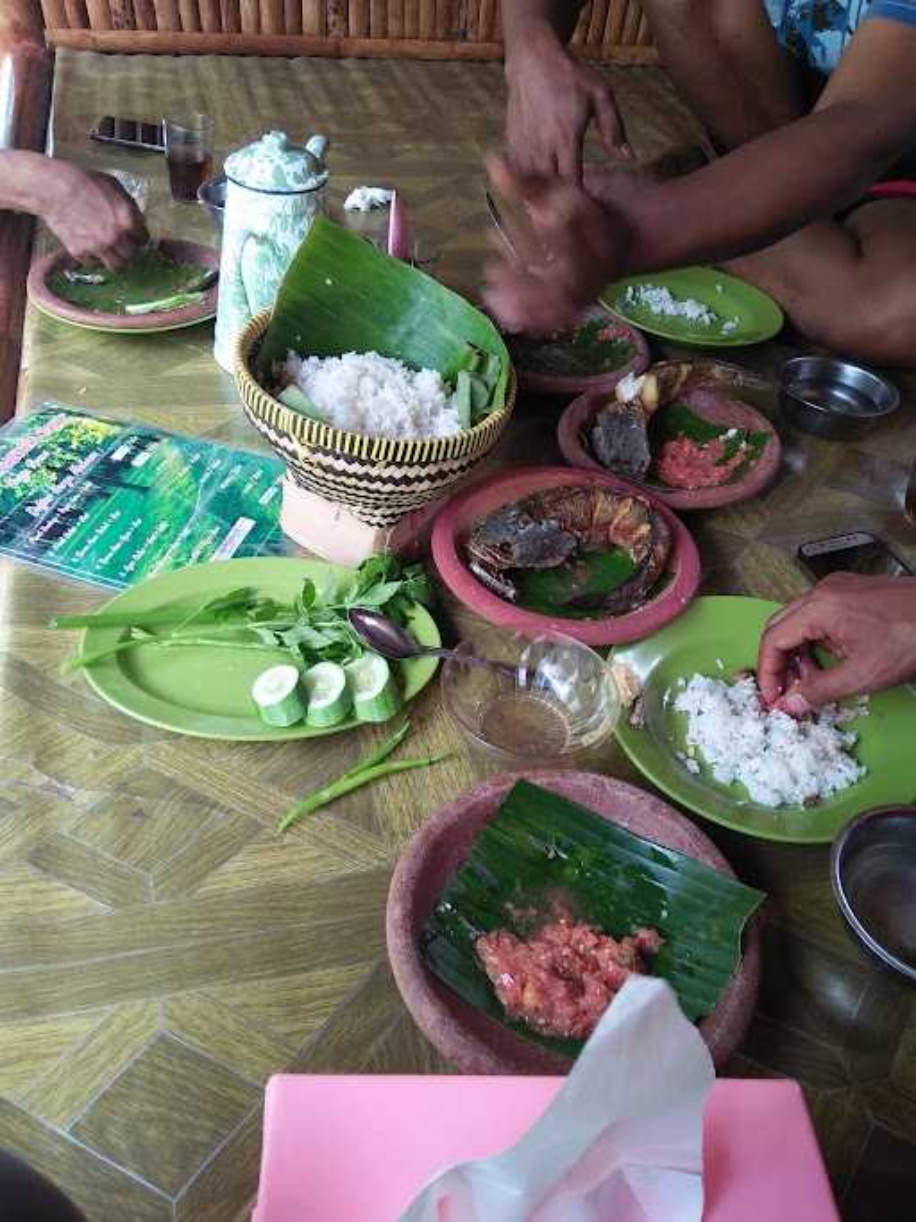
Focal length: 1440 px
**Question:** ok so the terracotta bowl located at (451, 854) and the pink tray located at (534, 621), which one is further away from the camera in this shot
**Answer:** the pink tray

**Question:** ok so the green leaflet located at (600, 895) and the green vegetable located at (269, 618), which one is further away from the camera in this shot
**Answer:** the green vegetable

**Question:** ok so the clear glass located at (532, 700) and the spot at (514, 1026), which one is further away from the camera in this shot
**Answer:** the clear glass located at (532, 700)

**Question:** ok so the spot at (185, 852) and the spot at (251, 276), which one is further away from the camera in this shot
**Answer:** the spot at (251, 276)

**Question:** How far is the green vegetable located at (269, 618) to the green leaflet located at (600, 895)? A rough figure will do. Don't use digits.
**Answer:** two hundred seventy millimetres

